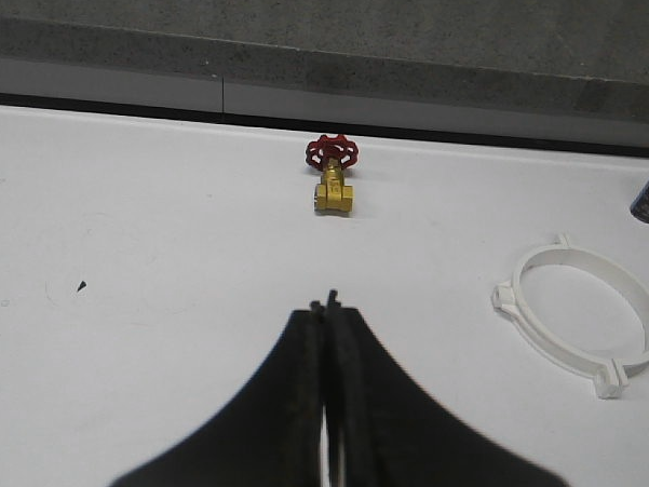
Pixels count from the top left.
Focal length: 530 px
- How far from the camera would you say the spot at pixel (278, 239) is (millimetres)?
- 468 millimetres.
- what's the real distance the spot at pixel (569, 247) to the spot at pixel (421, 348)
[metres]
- About 0.18 metres.
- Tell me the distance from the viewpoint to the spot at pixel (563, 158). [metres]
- I'd say 0.60 metres.
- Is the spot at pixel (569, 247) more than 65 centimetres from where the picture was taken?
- No.
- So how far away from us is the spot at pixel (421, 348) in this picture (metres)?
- The spot at pixel (421, 348) sits about 0.41 metres away.
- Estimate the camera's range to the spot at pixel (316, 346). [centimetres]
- Roughly 11 centimetres from the viewpoint.
